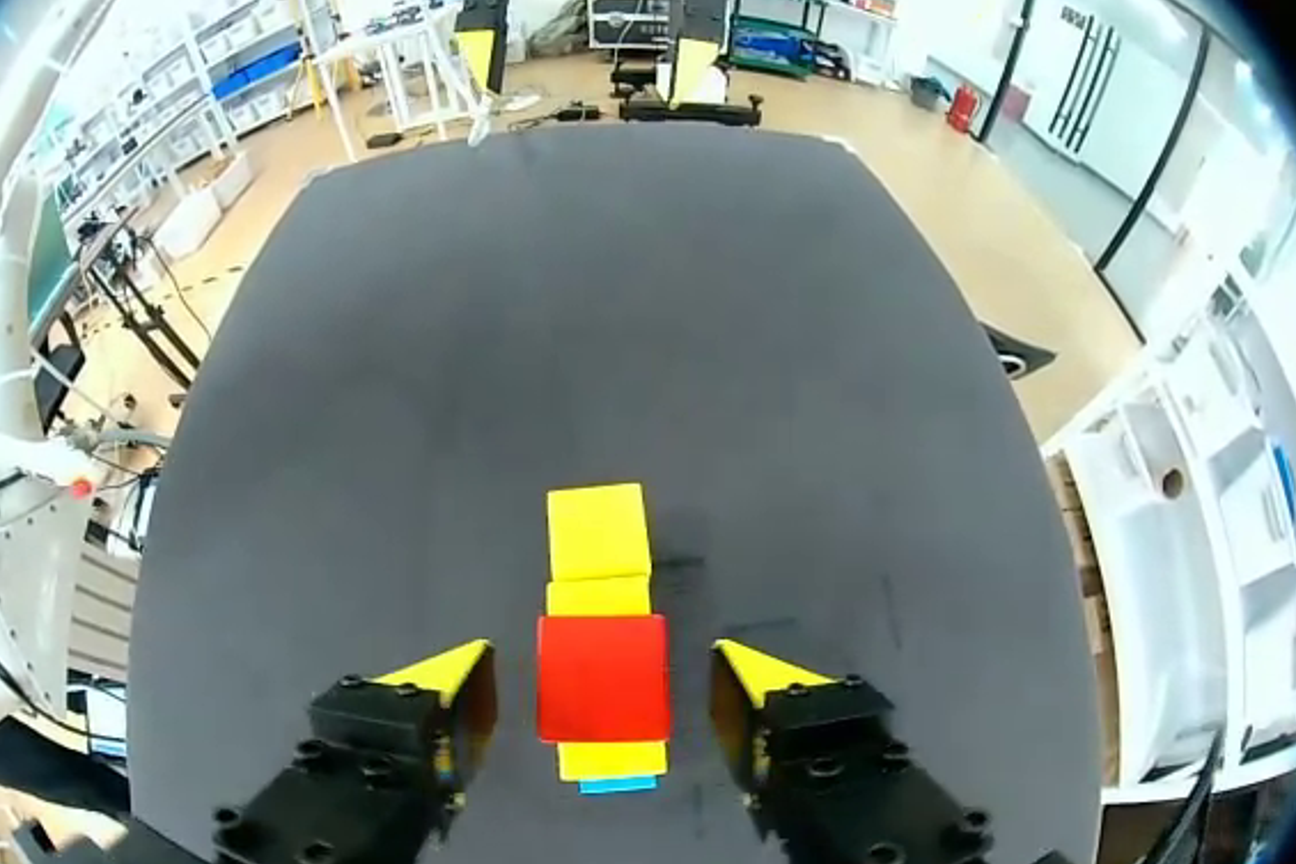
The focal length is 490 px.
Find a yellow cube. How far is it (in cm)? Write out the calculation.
Location: (597, 523)
Endpoints: (548, 536), (646, 528)
Size in pixels = √((646 - 548)² + (536 - 528)²) = 98 px
Real size ≈ 3.0 cm
Distance from the camera = focal length × real size / size in pixels = 490 × 3.0 / 98 = 15.0 cm
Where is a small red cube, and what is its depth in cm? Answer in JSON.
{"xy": [602, 663], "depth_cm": 12.0}
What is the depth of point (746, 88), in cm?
239.5
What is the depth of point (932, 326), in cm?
31.5
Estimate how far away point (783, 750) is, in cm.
7.1
